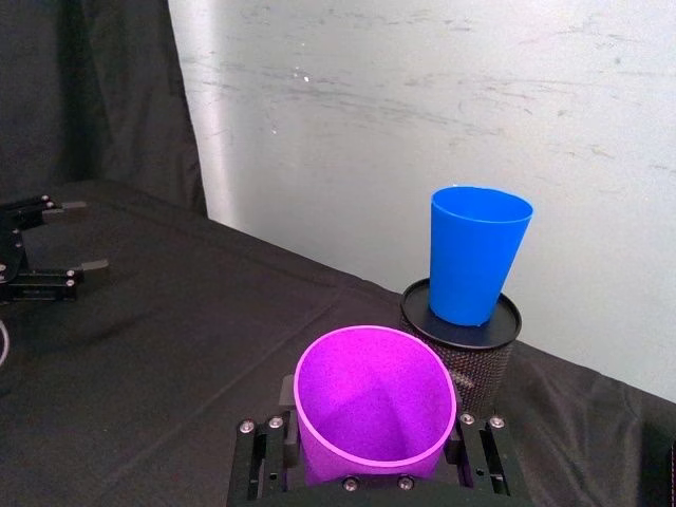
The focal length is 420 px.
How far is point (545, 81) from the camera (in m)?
0.570
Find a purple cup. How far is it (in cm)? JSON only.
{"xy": [374, 393], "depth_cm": 16.3}
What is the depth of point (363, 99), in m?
0.736
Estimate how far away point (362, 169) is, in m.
0.793
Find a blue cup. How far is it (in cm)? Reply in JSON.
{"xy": [480, 224], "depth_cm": 23.8}
